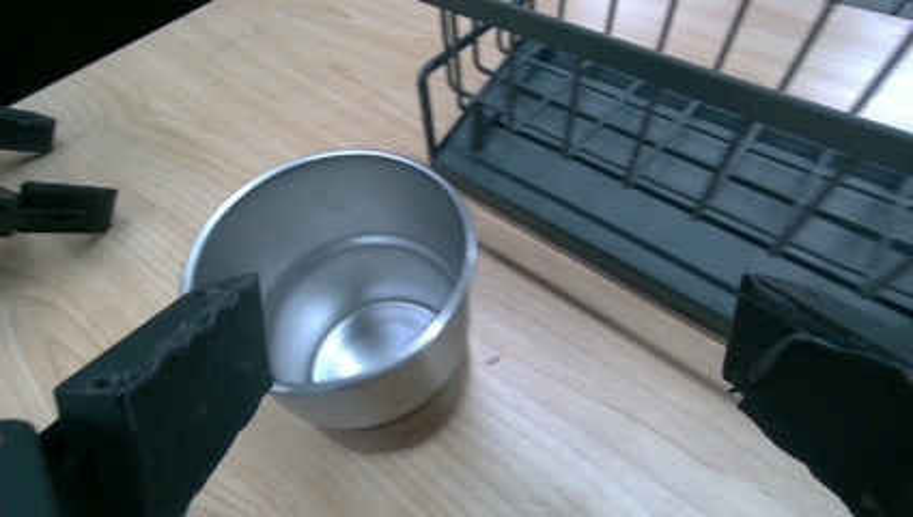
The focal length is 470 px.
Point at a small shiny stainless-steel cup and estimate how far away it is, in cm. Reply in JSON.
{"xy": [349, 231], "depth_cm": 17.1}
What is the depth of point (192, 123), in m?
0.299
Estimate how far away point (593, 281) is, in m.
0.209
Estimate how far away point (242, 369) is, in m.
0.078
